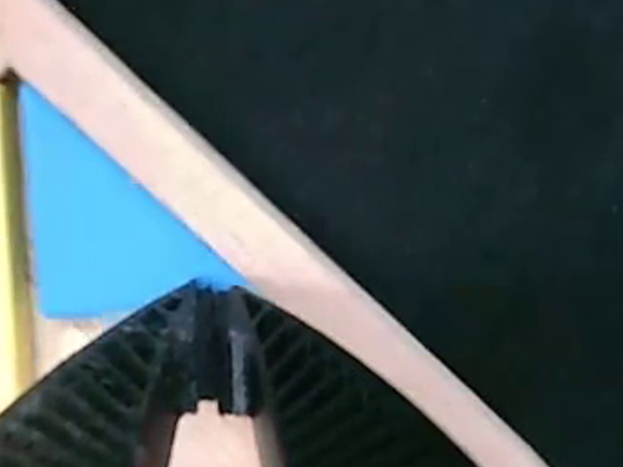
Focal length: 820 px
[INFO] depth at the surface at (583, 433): 0.144 meters
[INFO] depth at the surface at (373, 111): 0.126 meters
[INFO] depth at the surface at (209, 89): 0.124 meters
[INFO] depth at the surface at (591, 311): 0.138 meters
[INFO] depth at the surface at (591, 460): 0.145 meters
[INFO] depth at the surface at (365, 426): 0.100 meters
